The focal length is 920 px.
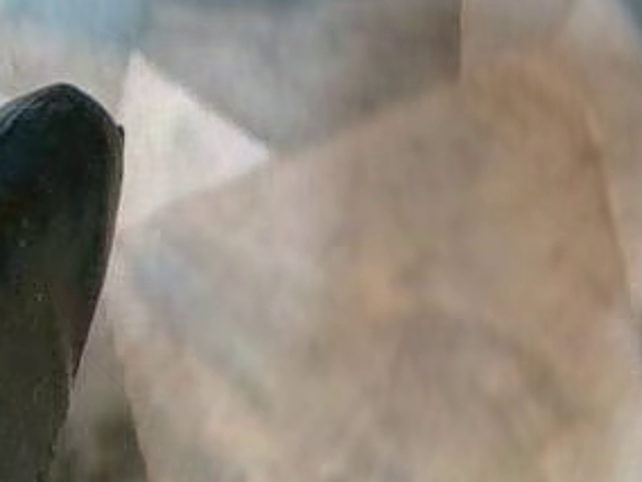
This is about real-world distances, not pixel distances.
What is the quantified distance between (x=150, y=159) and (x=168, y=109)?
52 millimetres

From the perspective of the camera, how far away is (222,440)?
0.719 metres

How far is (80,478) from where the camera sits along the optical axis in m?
0.701

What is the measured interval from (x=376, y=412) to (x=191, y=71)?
0.349 metres

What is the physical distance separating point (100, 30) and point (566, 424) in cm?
53.9

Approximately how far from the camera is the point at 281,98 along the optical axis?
0.836 meters

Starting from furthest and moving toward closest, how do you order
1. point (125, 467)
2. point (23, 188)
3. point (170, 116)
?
point (170, 116) → point (125, 467) → point (23, 188)

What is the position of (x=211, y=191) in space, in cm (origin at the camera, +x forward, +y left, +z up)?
(79.7, 9.5, 4.4)

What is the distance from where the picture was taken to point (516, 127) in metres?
0.840

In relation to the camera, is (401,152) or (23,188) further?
(401,152)

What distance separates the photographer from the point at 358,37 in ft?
2.832

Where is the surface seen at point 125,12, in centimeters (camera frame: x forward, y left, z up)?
(85.7, 18.6, 21.8)

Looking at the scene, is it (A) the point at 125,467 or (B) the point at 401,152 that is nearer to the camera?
(A) the point at 125,467

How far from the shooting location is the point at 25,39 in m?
0.840

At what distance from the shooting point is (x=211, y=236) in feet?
2.561

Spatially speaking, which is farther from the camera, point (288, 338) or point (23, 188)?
point (288, 338)

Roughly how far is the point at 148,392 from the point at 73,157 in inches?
26.06

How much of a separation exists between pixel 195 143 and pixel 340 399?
256 mm

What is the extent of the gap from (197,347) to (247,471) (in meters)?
0.103

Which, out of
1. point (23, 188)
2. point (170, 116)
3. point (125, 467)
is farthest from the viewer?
point (170, 116)

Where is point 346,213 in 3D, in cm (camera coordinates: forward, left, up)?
(79.9, -2.3, 2.5)

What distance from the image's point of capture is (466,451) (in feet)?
2.399

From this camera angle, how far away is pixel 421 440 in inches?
28.79
